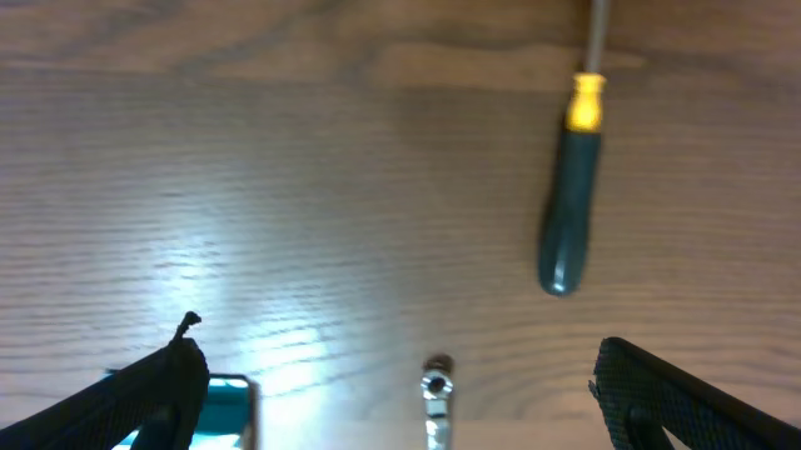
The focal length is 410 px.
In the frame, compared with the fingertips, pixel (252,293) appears higher.
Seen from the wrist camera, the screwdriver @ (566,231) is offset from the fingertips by 7.4 cm right.
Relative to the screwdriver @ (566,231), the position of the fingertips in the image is lower.
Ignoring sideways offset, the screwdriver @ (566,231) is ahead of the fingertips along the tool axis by 9.0 cm.
